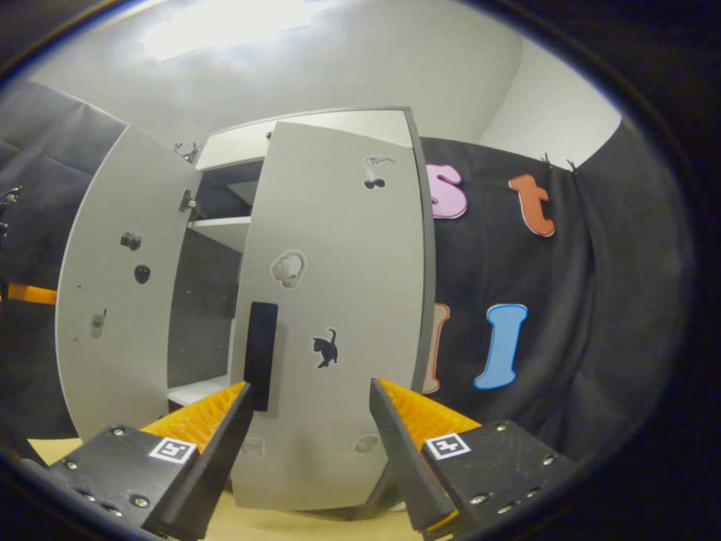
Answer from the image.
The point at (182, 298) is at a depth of 45.7 cm.
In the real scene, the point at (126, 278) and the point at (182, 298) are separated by 17.2 cm, point to point.
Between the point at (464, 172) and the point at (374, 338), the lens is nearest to the point at (374, 338).
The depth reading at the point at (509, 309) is 68.9 cm.
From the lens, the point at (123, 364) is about 27.0 cm away.
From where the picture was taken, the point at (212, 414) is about 8.7 cm away.
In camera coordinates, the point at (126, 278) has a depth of 29.5 cm.
